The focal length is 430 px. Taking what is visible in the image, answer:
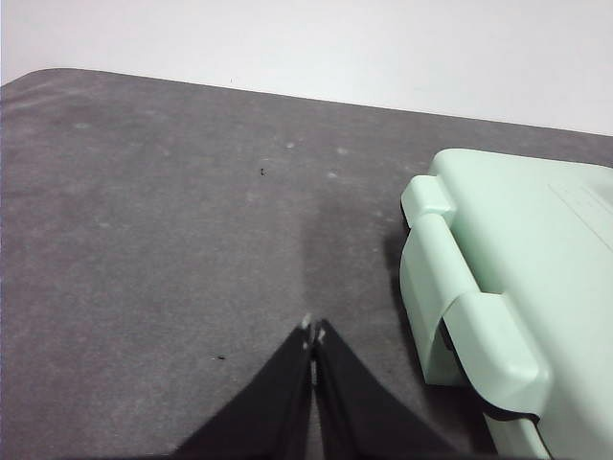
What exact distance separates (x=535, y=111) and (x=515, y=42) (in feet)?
0.403

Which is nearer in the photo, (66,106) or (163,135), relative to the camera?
(163,135)

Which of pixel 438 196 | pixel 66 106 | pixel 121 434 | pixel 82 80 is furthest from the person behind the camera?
pixel 82 80

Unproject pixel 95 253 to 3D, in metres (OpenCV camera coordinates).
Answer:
(-0.155, 0.016, 0.310)

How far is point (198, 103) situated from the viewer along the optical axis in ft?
1.951

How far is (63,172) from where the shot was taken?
39.5cm

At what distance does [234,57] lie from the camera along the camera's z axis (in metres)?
0.645

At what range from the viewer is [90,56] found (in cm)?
63.7

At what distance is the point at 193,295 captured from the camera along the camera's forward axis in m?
0.289

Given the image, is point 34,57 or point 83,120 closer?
point 83,120

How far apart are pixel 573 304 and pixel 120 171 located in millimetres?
379

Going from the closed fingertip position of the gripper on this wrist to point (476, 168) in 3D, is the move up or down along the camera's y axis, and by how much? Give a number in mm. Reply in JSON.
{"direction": "up", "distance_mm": 74}

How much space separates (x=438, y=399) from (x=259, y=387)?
0.192 m

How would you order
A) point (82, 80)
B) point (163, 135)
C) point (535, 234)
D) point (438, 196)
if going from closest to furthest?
point (535, 234) < point (438, 196) < point (163, 135) < point (82, 80)

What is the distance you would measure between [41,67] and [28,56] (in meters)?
0.022

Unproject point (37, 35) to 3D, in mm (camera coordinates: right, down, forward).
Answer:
(-392, -277, 618)

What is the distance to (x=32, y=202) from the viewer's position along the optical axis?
350 millimetres

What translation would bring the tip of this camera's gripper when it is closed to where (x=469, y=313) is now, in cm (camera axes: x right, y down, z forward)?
(7.0, 0.9, 7.7)

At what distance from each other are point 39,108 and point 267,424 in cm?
55.9

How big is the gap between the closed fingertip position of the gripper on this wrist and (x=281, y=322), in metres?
0.161

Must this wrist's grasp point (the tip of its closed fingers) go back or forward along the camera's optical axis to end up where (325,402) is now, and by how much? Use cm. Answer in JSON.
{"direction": "back", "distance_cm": 2.2}

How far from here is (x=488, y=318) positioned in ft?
0.642

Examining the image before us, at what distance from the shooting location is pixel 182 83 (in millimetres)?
659

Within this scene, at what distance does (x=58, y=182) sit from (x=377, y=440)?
39.5 centimetres

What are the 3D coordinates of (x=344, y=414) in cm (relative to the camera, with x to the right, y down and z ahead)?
(0.5, 3.2, 7.6)

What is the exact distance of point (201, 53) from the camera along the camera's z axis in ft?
2.100

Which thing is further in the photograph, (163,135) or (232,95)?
(232,95)
